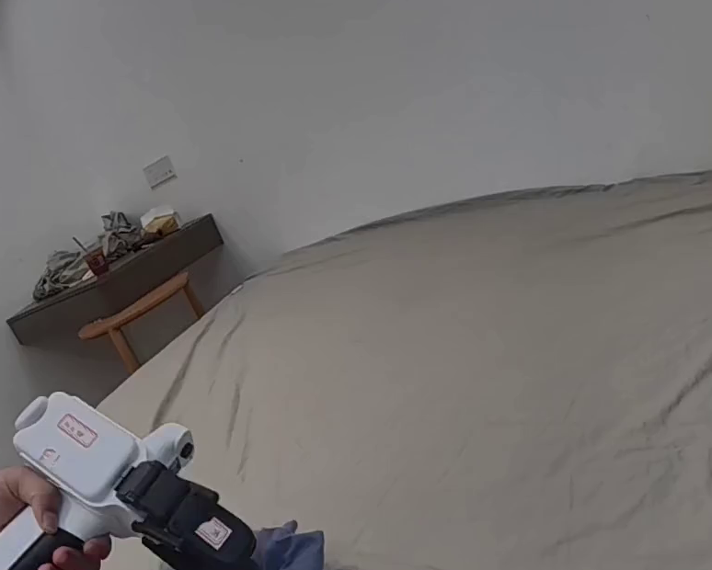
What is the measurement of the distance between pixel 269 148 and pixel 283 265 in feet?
1.419

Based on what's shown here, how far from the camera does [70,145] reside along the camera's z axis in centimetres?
229.7

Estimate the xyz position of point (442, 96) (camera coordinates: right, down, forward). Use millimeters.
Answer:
(246, -571, 1505)

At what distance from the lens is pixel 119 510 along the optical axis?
345mm

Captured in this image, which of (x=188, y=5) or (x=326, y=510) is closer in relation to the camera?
(x=326, y=510)

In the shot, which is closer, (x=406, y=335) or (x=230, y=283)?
(x=406, y=335)

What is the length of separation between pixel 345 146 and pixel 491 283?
0.907m

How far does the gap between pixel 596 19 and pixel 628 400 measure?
3.741 ft

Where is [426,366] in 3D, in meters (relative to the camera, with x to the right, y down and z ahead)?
(0.108, 0.124, 0.792)

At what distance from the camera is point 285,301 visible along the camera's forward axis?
4.576 feet

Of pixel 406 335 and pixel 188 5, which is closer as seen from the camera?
pixel 406 335

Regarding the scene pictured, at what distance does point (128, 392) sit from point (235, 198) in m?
0.999

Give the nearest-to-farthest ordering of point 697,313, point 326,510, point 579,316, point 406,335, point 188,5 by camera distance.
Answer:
point 326,510 → point 697,313 → point 579,316 → point 406,335 → point 188,5

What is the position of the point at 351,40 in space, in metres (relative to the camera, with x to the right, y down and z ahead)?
(-0.023, -0.766, 1.547)

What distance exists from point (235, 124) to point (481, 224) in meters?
1.006

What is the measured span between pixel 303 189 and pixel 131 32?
1.002 metres

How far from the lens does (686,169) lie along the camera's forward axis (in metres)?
1.258

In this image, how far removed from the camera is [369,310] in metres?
1.095

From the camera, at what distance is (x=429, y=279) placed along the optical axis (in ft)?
3.759

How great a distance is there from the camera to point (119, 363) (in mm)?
2519

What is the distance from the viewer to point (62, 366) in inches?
90.99

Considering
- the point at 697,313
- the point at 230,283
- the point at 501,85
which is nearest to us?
the point at 697,313

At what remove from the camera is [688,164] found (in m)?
1.250
